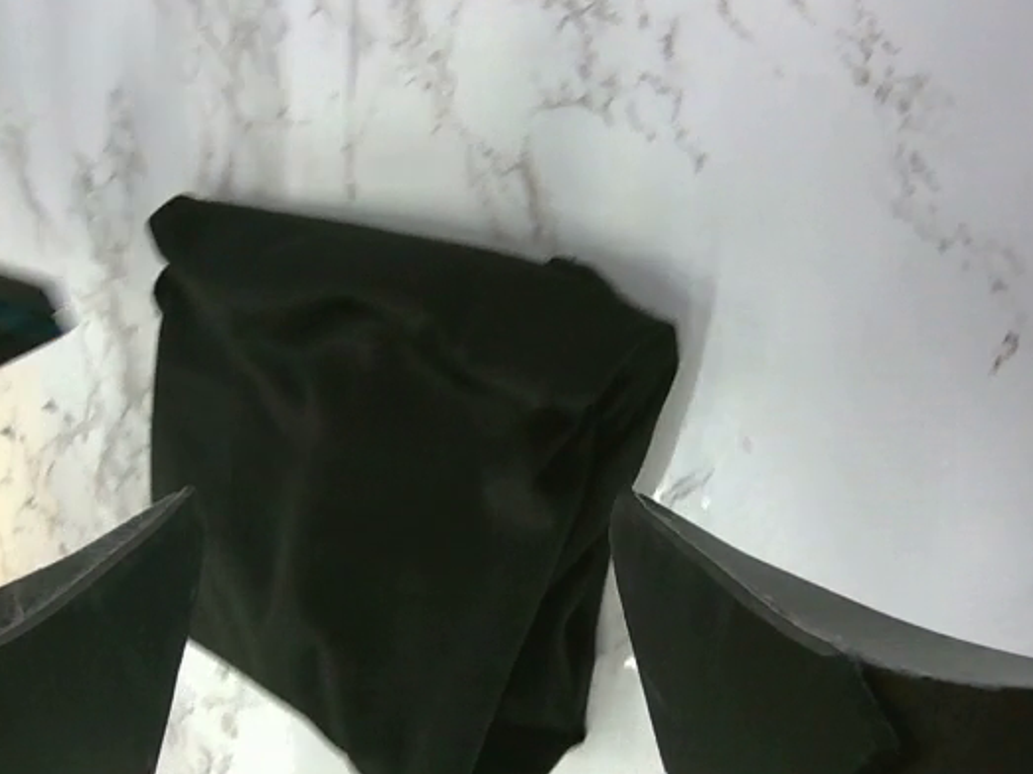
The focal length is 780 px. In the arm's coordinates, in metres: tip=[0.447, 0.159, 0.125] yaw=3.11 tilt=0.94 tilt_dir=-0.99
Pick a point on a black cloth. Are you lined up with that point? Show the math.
Black cloth: pixel (403, 423)
Going straight down, the gripper lands at: (601, 444)
Gap right in the picture ≈ -0.065 m
Gap up in the picture ≈ 0.001 m
Picture right, in the arm's axes = (cos(yaw), sin(yaw)) = (cos(3.11), sin(3.11)) = (-1.000, 0.032)
Picture up, in the arm's axes = (-sin(yaw), cos(yaw)) = (-0.032, -1.000)
Move = gap right · picture right + gap up · picture up = -0.065 · (-1.000, 0.032) + 0.001 · (-0.032, -1.000) = (0.065, -0.003) m
Goal = tip + move = (0.447, 0.159) + (0.065, -0.003) = (0.512, 0.156) m
Length of the move = √(0.065² + (-0.003)²) = 0.065 m
Lined up (within 0.02 m)? 0.065 ≥ 0.02, so no
